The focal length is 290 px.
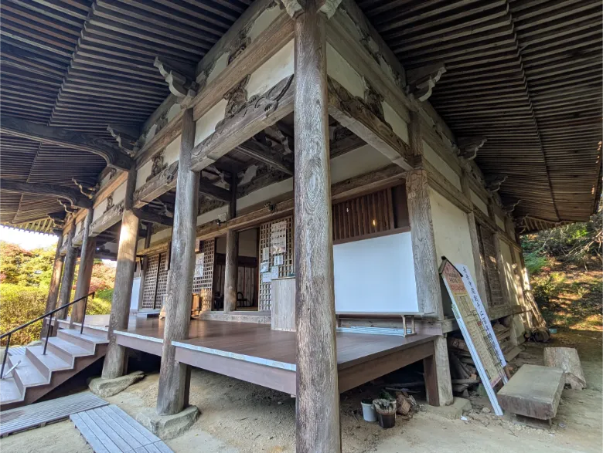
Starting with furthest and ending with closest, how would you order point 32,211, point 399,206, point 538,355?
point 32,211
point 538,355
point 399,206

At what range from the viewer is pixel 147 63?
3.52 metres

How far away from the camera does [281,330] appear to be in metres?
4.04

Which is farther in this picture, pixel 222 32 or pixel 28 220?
pixel 28 220

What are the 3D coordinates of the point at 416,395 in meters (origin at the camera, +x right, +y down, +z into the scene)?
(1.38, 2.04, 3.46)

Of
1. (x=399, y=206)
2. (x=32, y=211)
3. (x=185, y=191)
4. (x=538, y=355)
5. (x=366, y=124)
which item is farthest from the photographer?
(x=32, y=211)

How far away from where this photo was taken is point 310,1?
2363mm

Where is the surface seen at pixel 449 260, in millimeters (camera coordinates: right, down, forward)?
(2132, 490, 4133)

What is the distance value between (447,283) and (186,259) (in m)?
3.14

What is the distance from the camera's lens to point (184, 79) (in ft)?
11.9

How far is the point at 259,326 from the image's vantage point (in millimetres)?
4652

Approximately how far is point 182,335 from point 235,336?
62cm

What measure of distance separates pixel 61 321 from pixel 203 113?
663 centimetres

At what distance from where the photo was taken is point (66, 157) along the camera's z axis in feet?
18.3

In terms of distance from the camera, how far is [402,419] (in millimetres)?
2891

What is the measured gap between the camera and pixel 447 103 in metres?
4.52

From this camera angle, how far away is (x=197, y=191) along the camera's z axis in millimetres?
3590

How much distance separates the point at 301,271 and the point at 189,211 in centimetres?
205

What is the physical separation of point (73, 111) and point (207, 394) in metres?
4.33

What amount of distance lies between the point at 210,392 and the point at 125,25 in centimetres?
443

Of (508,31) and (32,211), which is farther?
(32,211)

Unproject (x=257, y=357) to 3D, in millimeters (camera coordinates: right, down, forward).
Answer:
(-337, 1015, 2215)

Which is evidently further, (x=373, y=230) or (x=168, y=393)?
(x=373, y=230)
